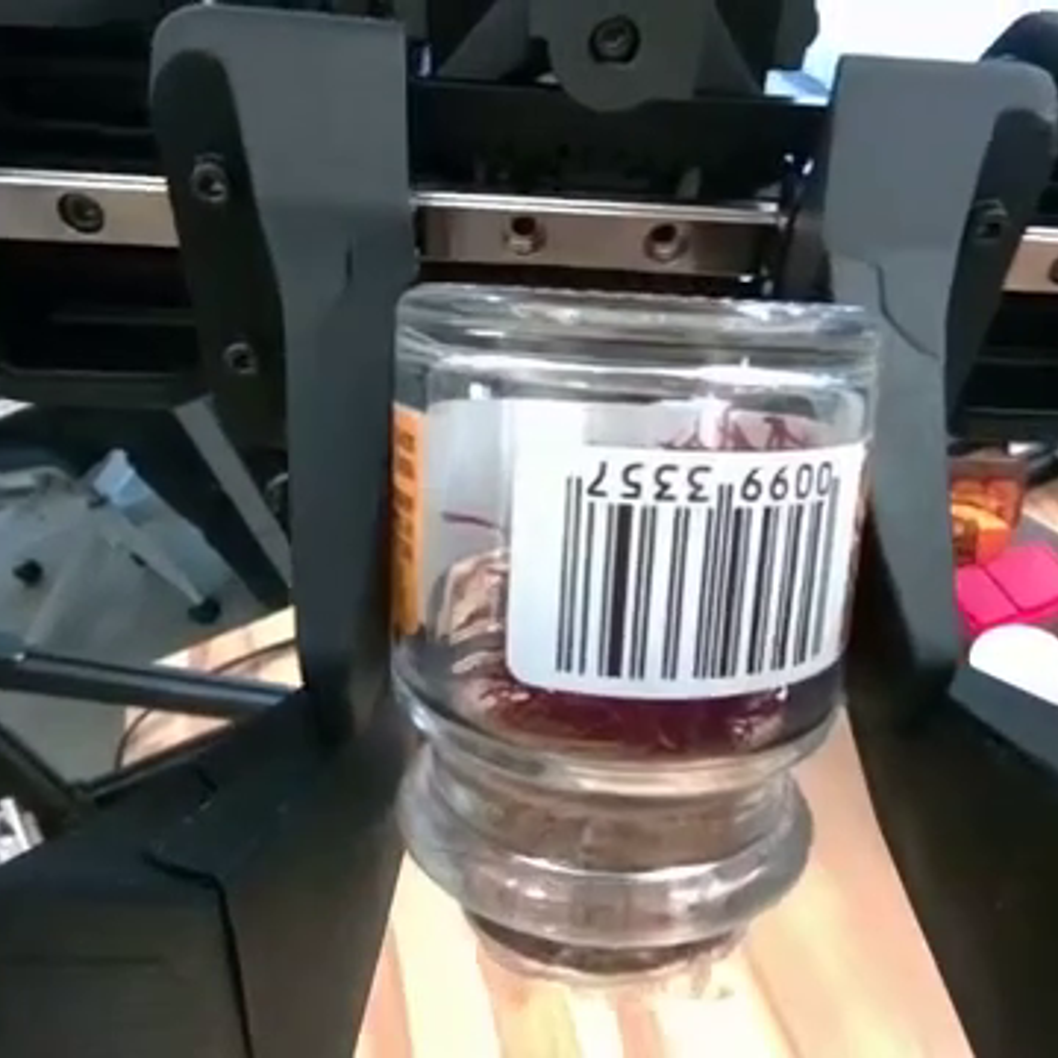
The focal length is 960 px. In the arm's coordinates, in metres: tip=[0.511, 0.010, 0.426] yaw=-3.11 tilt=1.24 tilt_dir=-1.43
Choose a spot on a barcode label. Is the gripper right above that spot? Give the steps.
Barcode label: at (677, 545)
Spot straight below the gripper: (657, 687)
Error right in the picture: about 0.010 m
Error up in the picture: about -0.015 m (as if seen from straight overhead; perspective puts the point's pixel above the landing spot)
Picture right, in the arm's axes = (cos(yaw), sin(yaw)) = (cos(-3.11), sin(-3.11)) = (-1.000, -0.032)
Picture up, in the arm's axes = (-sin(yaw), cos(yaw)) = (0.032, -1.000)
Move = error right * picture right + error up * picture up = 0.010 * (-1.000, -0.032) + (-0.015) * (0.032, -1.000) = (-0.010, 0.015) m
New position = tip + move = (0.511, 0.010) + (-0.010, 0.015) = (0.501, 0.025) m
Distance to move = sqrt((-0.010)^2 + 0.015^2) = 0.018 m
Lined up (within 0.02 m)? 0.018 < 0.02, so yes
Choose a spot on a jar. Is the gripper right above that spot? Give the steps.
Jar: at (633, 430)
Spot straight below the gripper: (657, 687)
Error right in the picture: about 0.008 m (as if seen from straight overhead; perspective puts the point's pixel left of the landing spot)
Error up in the picture: about -0.010 m (as if seen from straight overhead; perspective puts the point's pixel above the landing spot)
Picture right, in the arm's axes = (cos(yaw), sin(yaw)) = (cos(-3.11), sin(-3.11)) = (-1.000, -0.032)
Picture up, in the arm's axes = (-sin(yaw), cos(yaw)) = (0.032, -1.000)
Move = error right * picture right + error up * picture up = 0.008 * (-1.000, -0.032) + (-0.010) * (0.032, -1.000) = (-0.008, 0.010) m
New position = tip + move = (0.511, 0.010) + (-0.008, 0.010) = (0.503, 0.020) m
Distance to move = sqrt((-0.008)^2 + 0.010^2) = 0.013 m
Lined up (within 0.02 m)? 0.013 < 0.02, so yes
